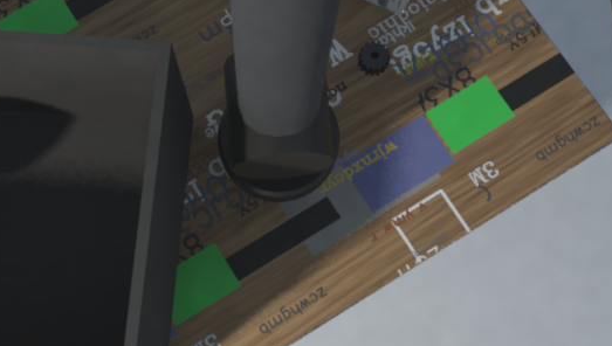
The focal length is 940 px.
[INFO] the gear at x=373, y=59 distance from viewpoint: 103.7cm
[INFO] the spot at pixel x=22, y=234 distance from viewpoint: 99.8cm
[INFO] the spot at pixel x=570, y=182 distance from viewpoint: 191.5cm
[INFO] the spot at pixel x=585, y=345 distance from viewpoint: 183.8cm
